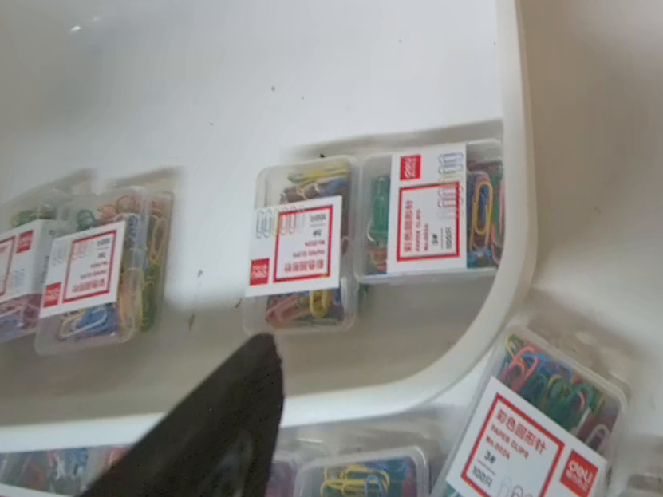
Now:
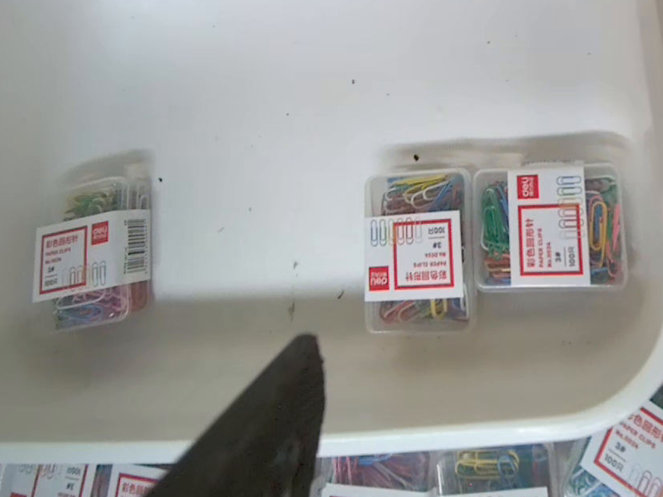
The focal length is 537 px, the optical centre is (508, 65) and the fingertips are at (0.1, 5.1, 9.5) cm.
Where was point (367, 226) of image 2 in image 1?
[254, 217]
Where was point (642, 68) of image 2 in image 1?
[509, 33]
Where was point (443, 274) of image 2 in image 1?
[320, 264]
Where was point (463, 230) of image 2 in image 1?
[346, 218]
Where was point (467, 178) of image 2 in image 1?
[354, 164]
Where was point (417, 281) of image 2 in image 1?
[295, 272]
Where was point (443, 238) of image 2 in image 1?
[323, 225]
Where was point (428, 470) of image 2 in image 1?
[288, 488]
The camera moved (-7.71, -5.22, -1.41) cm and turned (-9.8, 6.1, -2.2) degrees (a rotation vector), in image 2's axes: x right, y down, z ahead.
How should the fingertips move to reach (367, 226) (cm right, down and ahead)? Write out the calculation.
In image 1: (254, 217)
Lens distortion: small
Corrected for the turn = (254, 217) rotated by (9.8, -6.1, 2.2) degrees = (186, 116)
Shift in x = 186 - 367 = -181 px
Pixels from centre = 186 - 508 = -322 px
Depth = (focal length * move right - pixels from centre * move ahead) / shift = (537 * (-7.71) - (-322) * (-1.41)) / (-181) = (-4140.27 - 454.02) / (-181) = -4594.29 / (-181) = 25.4 cm
Right of the camera: about -6.7 cm
Down from the camera: about 7.1 cm
From the fingertips = (right, down, depth) - fingertips = (-6.7, 7.1, 25.4) - (0.1, 5.1, 9.5) = (-6.8, 2.0, 15.9) cm
Between the fingers? no
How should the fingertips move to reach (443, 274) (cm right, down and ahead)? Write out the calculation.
In image 1: (320, 264)
Lens distortion: small
Corrected for the turn = (320, 264) rotated by (9.8, -6.1, 2.2) degrees = (258, 163)
Shift in x = 258 - 443 = -185 px
Pixels from centre = 258 - 508 = -250 px
Depth = (focal length * move right - pixels from centre * move ahead) / shift = (537 * (-7.71) - (-250) * (-1.41)) / (-185) = (-4140.27 - 352.5) / (-185) = -4492.77 / (-185) = 24.3 cm
Right of the camera: about -3.0 cm
Down from the camera: about 8.9 cm
From the fingertips = (right, down, depth) - fingertips = (-3.0, 8.9, 24.3) - (0.1, 5.1, 9.5) = (-3.1, 3.8, 14.8) cm
Between the fingers? no
